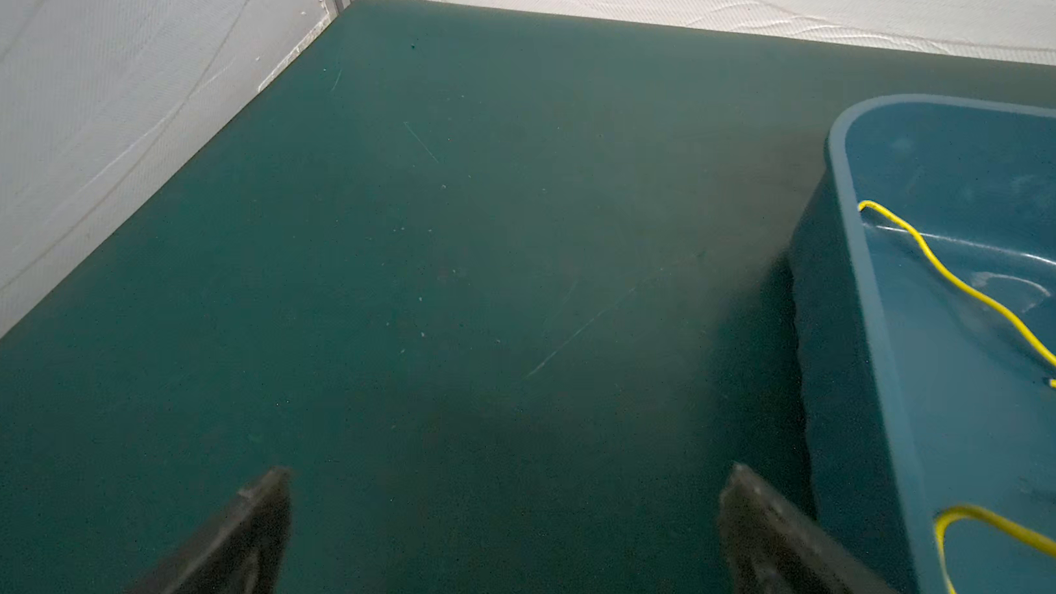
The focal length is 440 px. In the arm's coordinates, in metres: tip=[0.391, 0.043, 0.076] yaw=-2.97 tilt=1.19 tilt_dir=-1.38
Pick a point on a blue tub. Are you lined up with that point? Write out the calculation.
Blue tub: pixel (941, 425)
Where the gripper would land if lowered straight down: (507, 559)
Offset right in the picture ≈ 0.164 m
Offset up in the picture ≈ 0.037 m
Picture right, in the arm's axes = (cos(yaw), sin(yaw)) = (cos(-2.97), sin(-2.97)) = (-0.985, -0.171)
Picture up, in the arm's axes = (-sin(yaw), cos(yaw)) = (0.171, -0.985)
Move = offset right × picture right + offset up × picture up = 0.164 × (-0.985, -0.171) + 0.037 × (0.171, -0.985) = (-0.155, -0.064) m
Target = tip + move = (0.391, 0.043) + (-0.155, -0.064) = (0.236, -0.021) m
Length of the move = √((-0.155)² + (-0.064)²) = 0.168 m
Lined up (within 0.02 m)? 0.168 ≥ 0.02, so no
